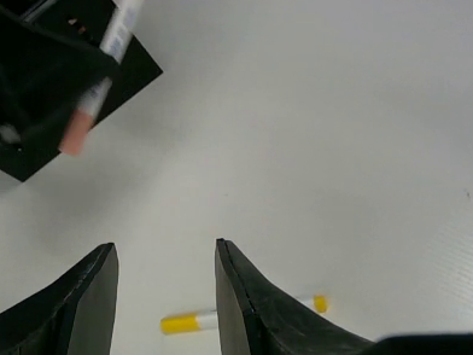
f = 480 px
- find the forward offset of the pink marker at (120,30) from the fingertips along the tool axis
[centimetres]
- 20.1 cm
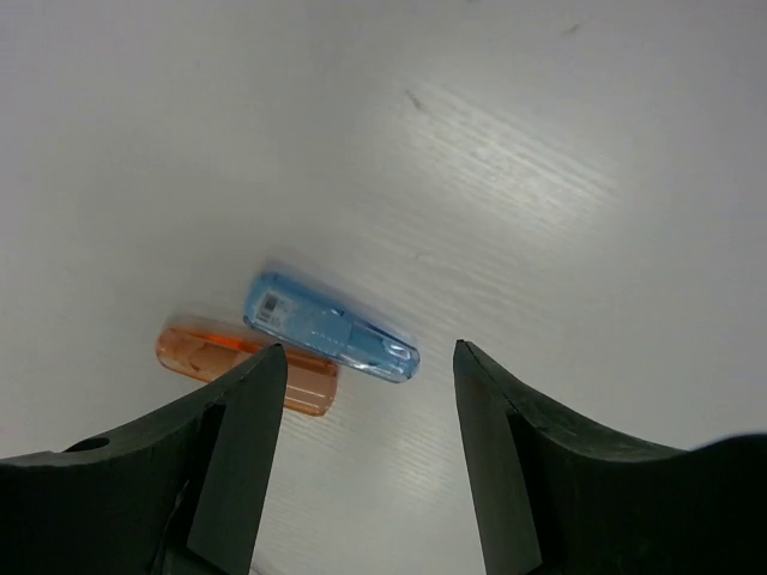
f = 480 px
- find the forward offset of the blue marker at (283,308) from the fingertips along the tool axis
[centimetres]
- 5.1 cm
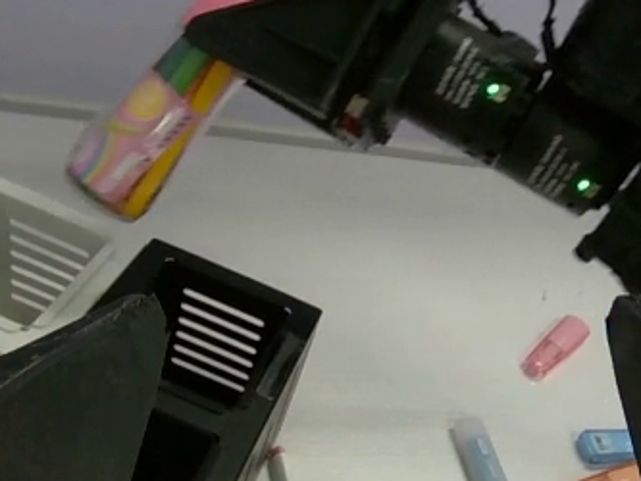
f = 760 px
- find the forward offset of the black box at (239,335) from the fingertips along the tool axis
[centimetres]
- 14.6 cm
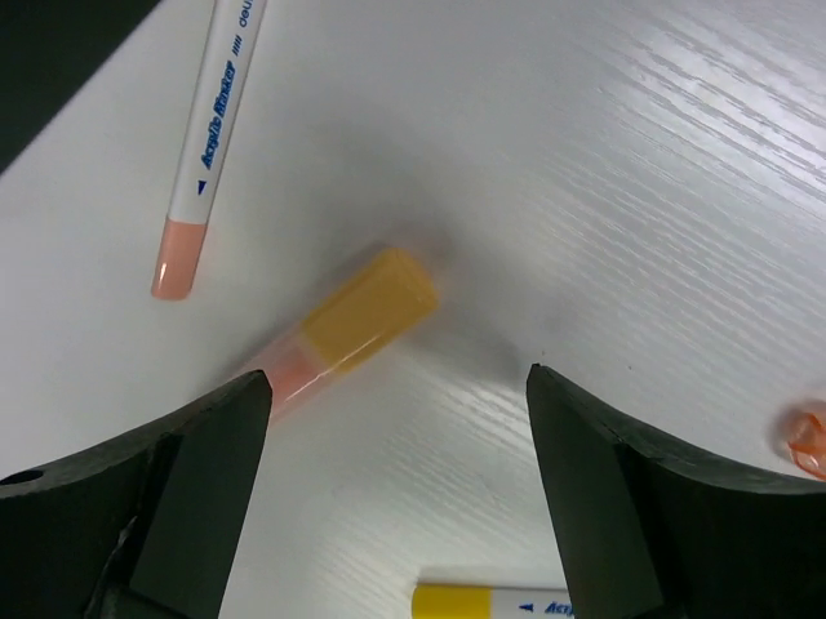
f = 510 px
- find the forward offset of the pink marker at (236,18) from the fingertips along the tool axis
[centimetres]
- 8.0 cm
